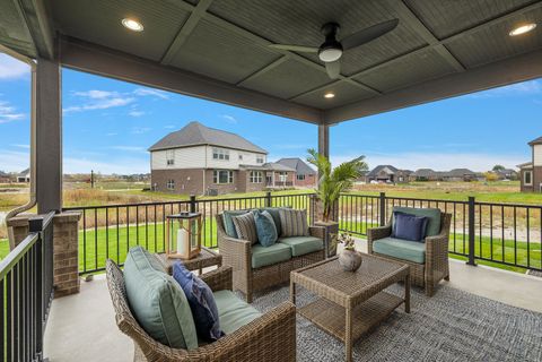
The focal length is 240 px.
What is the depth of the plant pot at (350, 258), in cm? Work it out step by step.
Endpoints: (350, 248), (350, 271)
Real span ≈ 22.9 cm
Span in pixels = 271 - 248 = 23 px
Depth = focal length * real span / span in pixels = 240 * 22.9 / 23 = 239.0 cm
